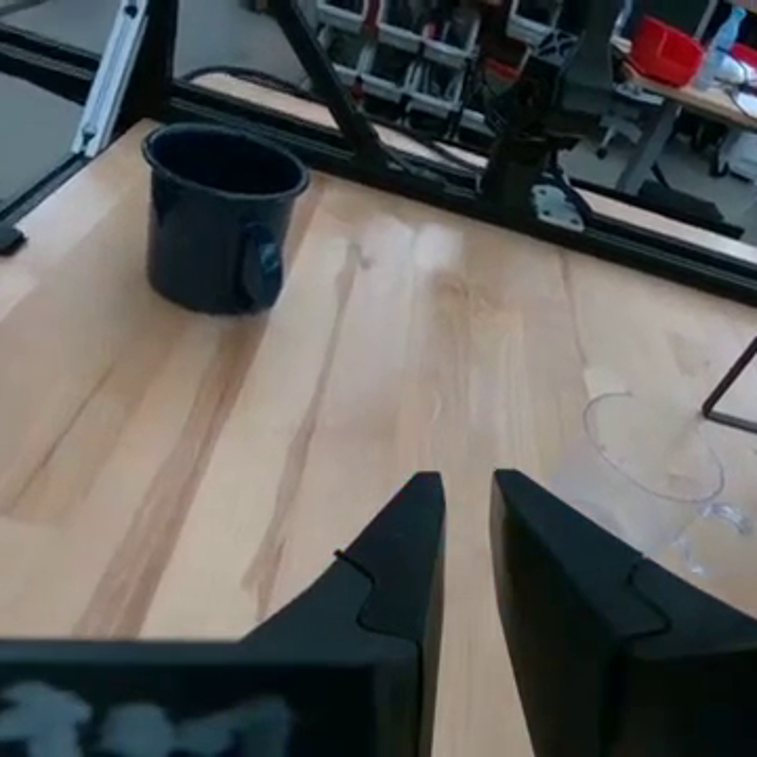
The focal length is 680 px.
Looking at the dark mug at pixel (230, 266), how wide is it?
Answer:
0.084 m.
